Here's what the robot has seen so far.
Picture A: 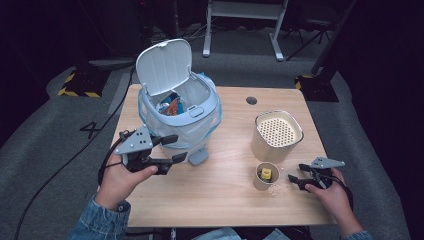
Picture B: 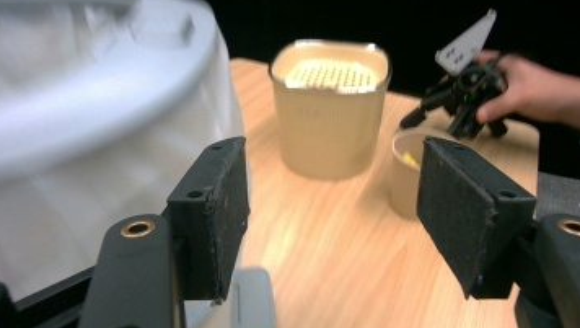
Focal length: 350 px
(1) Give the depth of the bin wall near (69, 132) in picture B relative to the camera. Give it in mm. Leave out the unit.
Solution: 104
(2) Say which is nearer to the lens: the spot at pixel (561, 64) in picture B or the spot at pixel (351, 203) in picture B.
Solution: spot at pixel (351, 203) in picture B
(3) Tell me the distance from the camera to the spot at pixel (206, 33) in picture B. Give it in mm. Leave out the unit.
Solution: 157
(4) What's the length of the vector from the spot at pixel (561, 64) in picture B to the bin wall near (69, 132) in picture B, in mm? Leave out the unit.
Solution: 1156
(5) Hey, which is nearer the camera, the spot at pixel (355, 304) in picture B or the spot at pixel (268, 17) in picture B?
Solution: spot at pixel (355, 304) in picture B
